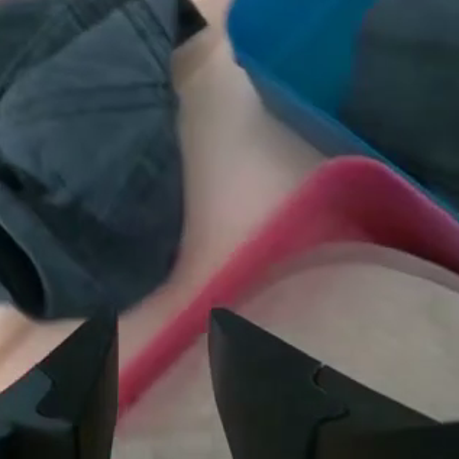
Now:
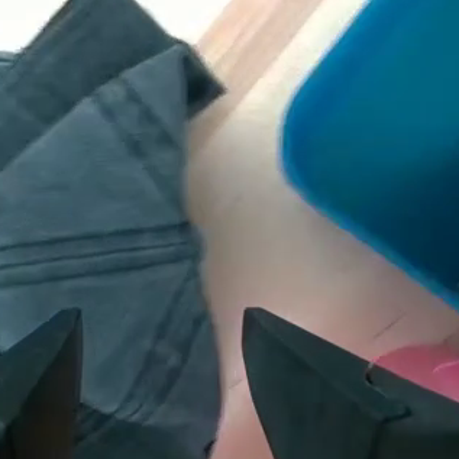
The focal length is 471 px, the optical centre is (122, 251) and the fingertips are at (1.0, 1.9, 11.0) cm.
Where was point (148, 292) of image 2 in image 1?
[140, 124]
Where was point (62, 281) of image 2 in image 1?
[87, 113]
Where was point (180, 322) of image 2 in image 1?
[159, 147]
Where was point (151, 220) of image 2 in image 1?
[147, 78]
